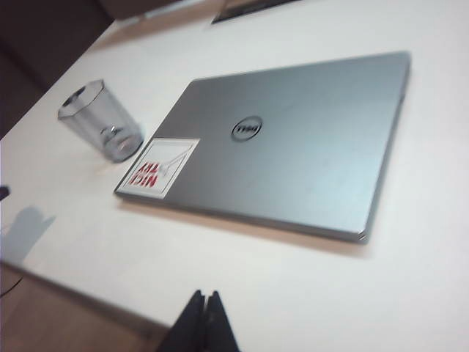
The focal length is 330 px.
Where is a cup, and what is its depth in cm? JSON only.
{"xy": [95, 115], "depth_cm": 45.7}
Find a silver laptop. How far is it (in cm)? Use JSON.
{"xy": [281, 148], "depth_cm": 35.6}
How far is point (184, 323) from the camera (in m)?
0.083
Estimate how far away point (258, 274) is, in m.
0.296
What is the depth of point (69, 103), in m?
0.496
